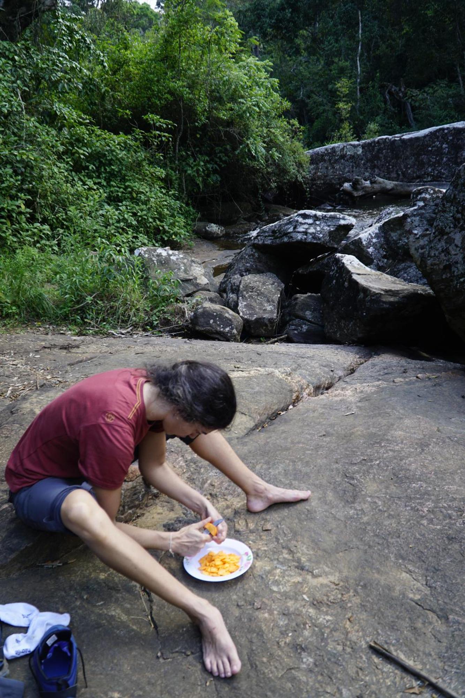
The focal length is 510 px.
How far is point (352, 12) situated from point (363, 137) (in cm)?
582

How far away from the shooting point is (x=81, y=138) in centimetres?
863

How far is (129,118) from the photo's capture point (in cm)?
1017

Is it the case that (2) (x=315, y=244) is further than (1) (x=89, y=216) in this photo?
No

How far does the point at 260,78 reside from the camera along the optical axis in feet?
35.6

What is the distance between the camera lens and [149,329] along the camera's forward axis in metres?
5.41

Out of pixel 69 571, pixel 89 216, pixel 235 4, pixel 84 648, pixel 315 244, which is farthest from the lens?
pixel 235 4

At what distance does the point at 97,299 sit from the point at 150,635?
14.1 ft

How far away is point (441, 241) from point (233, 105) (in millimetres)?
7971

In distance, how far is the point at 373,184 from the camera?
11.2 m

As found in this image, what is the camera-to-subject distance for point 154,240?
28.9 feet

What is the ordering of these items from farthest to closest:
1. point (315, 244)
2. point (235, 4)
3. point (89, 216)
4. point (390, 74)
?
1. point (235, 4)
2. point (390, 74)
3. point (89, 216)
4. point (315, 244)

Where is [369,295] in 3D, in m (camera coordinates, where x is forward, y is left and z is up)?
(4.34, -1.17, 0.46)

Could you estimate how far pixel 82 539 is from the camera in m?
1.60

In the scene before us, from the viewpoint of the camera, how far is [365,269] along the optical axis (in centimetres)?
498

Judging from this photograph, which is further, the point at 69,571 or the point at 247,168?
the point at 247,168

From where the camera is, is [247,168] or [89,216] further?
[247,168]

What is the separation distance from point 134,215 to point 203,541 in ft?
24.9

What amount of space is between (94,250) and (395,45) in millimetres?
16156

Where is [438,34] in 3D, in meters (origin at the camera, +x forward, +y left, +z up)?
(16.41, -6.62, 10.12)

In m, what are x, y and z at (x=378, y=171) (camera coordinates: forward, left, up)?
(11.70, -3.36, 4.06)

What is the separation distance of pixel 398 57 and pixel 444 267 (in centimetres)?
1788

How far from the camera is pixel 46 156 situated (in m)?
7.32
